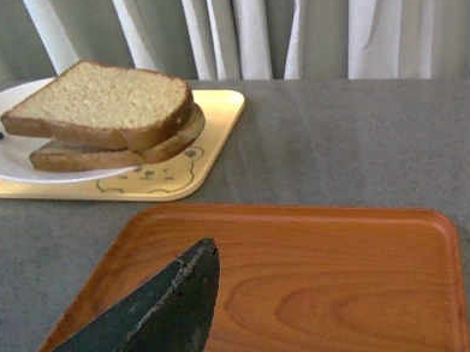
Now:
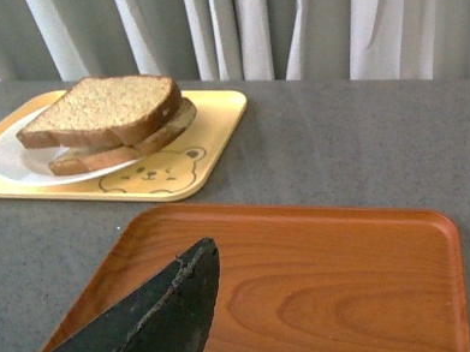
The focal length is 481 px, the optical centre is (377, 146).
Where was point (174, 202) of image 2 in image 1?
[172, 202]
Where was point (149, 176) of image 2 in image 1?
[147, 175]
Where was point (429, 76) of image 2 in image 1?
[428, 75]
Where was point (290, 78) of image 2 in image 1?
[288, 78]
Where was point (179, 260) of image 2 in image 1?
on the gripper
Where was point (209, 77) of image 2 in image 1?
[207, 76]
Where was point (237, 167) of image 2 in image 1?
[235, 167]
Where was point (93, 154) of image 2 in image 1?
[88, 152]
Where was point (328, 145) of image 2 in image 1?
[326, 145]
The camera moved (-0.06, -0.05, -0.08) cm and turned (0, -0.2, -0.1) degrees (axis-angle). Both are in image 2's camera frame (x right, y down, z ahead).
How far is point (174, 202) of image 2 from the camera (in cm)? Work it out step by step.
In image 1: (172, 202)
Lens distortion: small
With the camera's turn undone = (172, 202) rotated by (0, 0.2, 0.1) degrees = (174, 202)
Parallax in x = 174 - 174 = 0 px, too small to triangulate
Depth by eye: about 49.1 cm
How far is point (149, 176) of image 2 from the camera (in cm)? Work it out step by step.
In image 1: (147, 175)
Lens distortion: small
With the camera's turn undone = (147, 175) rotated by (0, 0.2, 0.1) degrees = (149, 175)
Parallax in y = 175 - 176 = -1 px, too small to triangulate
Depth by eye: about 52.4 cm
